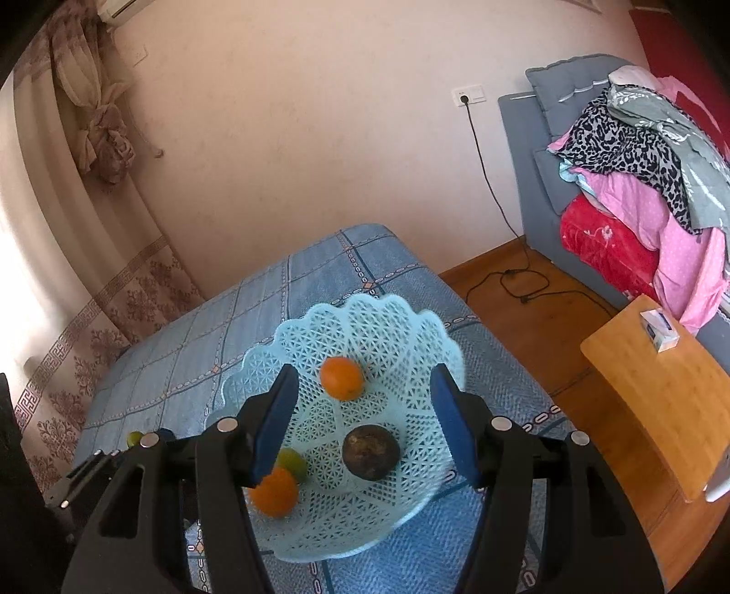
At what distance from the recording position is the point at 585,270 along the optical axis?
1.01 m

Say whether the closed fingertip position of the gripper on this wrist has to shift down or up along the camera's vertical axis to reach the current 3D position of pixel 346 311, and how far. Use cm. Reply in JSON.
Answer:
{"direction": "up", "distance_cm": 2.6}

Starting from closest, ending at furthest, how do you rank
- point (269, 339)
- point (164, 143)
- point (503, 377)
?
1. point (503, 377)
2. point (269, 339)
3. point (164, 143)

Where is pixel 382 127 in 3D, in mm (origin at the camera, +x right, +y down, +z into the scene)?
(88, -731, 1030)

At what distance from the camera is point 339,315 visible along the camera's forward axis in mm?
262

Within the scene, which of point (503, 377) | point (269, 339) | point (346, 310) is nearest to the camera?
point (503, 377)

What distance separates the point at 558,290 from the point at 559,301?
0.09m

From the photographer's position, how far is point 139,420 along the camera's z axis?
32.8 centimetres

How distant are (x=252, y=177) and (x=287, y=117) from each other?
28.9 centimetres

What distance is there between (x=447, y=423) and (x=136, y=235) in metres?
1.36

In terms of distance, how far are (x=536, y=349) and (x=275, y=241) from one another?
1.20 m

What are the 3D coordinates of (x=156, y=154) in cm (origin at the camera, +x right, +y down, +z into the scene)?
(-88.7, -63.0, 85.3)

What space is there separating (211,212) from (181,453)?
4.063 ft

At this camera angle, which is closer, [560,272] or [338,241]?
[338,241]

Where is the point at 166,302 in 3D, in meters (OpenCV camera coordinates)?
(-0.864, 0.009, 1.033)

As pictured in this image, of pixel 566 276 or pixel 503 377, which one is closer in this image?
pixel 503 377

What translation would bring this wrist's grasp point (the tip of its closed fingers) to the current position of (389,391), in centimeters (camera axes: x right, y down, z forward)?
(2.2, 3.8, 9.2)

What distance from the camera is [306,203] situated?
1136mm

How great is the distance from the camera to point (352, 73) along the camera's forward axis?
88.4 centimetres

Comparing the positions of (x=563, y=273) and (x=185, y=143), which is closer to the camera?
(x=185, y=143)

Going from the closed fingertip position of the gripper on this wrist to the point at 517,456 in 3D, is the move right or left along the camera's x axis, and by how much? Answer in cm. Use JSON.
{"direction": "right", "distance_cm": 4.0}

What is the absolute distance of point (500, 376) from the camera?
20.2 cm

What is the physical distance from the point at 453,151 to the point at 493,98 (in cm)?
39.1

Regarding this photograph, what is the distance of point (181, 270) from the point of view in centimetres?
110.9

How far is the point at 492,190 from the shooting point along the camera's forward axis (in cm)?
126.2

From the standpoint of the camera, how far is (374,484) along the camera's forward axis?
6.57 inches

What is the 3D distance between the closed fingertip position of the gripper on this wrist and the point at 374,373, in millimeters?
115
